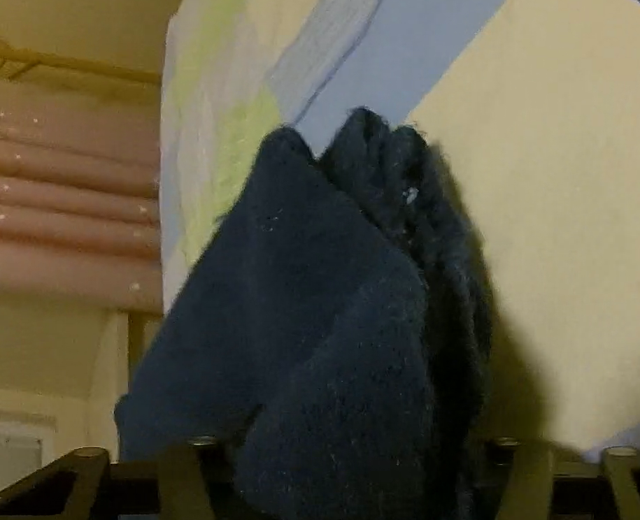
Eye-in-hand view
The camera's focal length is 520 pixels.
From the surface at (75,414) to the sheet at (636,126) it is 183 centimeters.
The surface at (40,332) and the surface at (319,87) sit about 131 centimeters from each other.
The estimated depth of the sheet at (636,126) from the camera is 12 centimeters.
